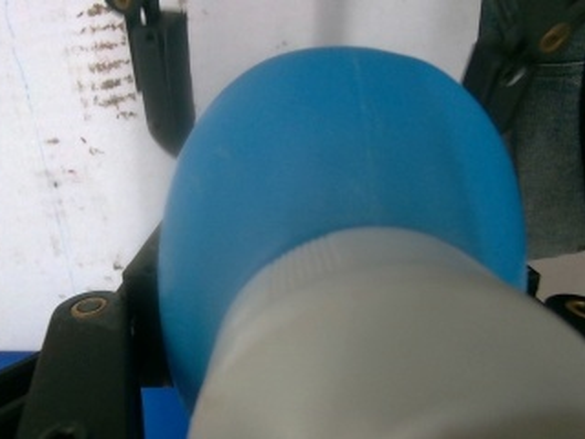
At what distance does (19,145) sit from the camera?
0.275 metres

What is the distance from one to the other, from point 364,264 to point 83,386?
0.052 m

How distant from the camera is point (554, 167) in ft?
1.306

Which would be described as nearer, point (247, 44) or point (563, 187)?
point (247, 44)

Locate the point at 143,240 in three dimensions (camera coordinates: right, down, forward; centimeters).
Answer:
(-11.3, 1.6, 29.6)

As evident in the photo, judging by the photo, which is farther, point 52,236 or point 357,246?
point 52,236

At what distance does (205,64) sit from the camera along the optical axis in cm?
25.7

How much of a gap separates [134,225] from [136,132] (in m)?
0.069

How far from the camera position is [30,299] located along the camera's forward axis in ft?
1.030

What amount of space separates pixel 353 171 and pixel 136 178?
0.774 feet

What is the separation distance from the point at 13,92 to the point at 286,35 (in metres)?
0.191

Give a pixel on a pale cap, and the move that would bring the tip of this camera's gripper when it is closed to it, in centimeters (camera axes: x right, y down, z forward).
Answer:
[414,348], offset (1.3, 1.0, -5.9)

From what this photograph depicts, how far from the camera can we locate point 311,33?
0.824 feet

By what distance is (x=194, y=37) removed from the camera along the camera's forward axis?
0.827 feet

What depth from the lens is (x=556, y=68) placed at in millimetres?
357

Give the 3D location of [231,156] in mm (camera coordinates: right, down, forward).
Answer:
(-14, -14, 87)

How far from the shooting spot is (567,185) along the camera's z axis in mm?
404

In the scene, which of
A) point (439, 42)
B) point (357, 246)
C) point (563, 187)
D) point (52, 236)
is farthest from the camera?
point (563, 187)
